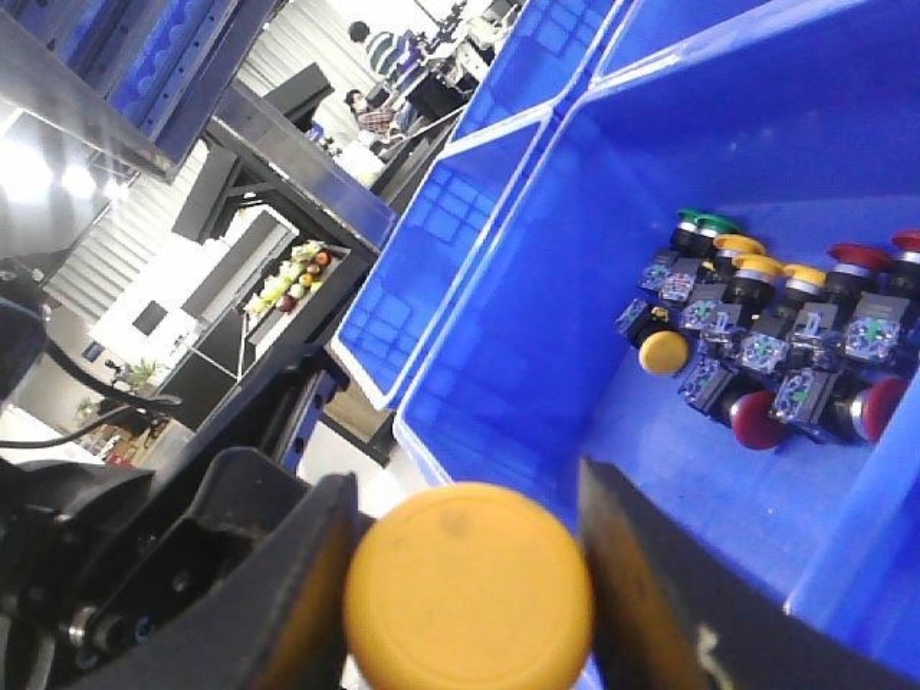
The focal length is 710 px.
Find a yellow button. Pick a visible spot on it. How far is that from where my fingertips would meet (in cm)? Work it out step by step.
Where the fingertips would meet: pixel (473, 523), depth ≈ 11.7 cm
Yellow button: pixel (666, 348), depth ≈ 54.7 cm
Ahead = object depth - fingertip depth = 54.7 - 11.7 = 43.0 cm
Right of the fingertips ≈ 16.0 cm
Down from the fingertips ≈ -1.7 cm
Total distance = sqrt(ahead^2 + right^2 + down^2) = sqrt(43.0^2 + 16.0^2 + (-1.7)^2) = 45.9 cm
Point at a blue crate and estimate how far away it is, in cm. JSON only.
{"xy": [417, 281], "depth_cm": 101.7}
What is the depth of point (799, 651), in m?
0.065
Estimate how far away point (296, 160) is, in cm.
100.3
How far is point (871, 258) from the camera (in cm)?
41.0
